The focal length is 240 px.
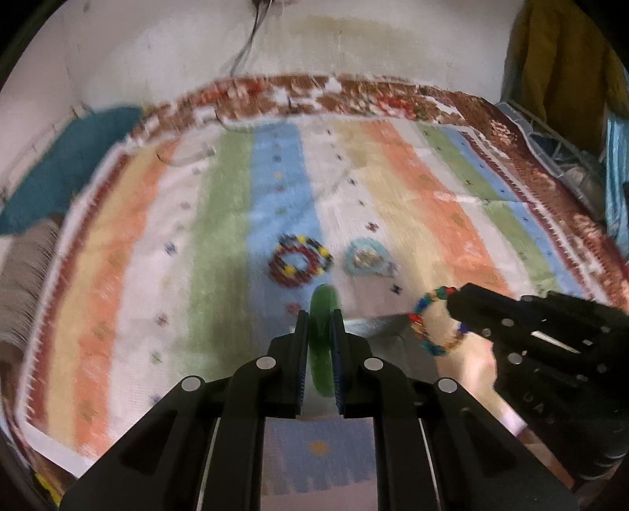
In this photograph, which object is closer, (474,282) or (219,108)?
(474,282)

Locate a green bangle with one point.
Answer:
(322,334)

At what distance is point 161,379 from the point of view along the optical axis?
22.1cm

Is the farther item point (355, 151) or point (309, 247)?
point (355, 151)

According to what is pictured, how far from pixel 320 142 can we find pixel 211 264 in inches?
15.87

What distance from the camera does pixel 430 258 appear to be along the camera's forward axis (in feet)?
1.171

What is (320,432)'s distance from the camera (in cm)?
20.8

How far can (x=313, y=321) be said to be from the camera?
0.379 ft

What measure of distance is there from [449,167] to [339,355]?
63.5cm

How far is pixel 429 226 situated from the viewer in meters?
0.396

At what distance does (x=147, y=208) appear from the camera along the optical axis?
39.7cm

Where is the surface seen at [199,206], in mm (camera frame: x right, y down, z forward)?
(-222, -99, 403)

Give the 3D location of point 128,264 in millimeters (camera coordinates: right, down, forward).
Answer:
(-319, 8, 314)

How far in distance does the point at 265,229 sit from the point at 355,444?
1.067 ft

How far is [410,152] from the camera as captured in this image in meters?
0.555

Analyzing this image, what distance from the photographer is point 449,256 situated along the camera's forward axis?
362 millimetres

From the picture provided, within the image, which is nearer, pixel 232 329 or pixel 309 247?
pixel 232 329

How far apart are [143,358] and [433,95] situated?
1214mm
